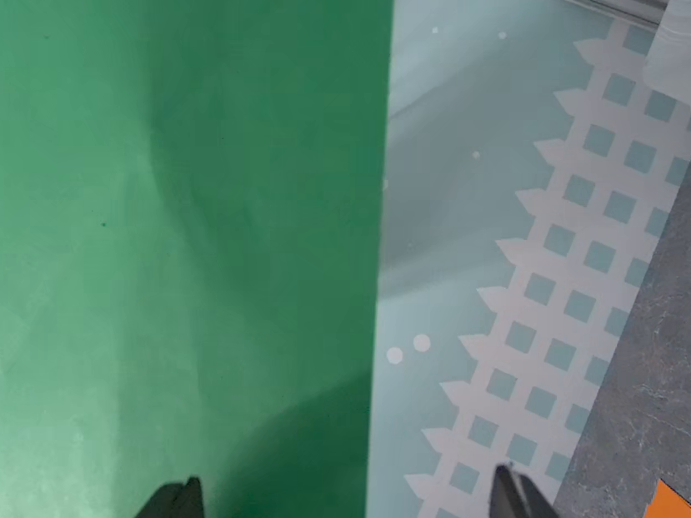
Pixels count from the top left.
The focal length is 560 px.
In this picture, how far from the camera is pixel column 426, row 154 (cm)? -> 69.4 cm
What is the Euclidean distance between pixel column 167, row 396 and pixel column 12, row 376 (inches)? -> 1.4 in
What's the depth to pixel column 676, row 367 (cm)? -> 50.9 cm
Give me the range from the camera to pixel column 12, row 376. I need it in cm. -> 11.1 cm
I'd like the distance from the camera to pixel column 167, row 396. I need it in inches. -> 4.0 in
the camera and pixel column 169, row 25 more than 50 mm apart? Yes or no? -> Yes
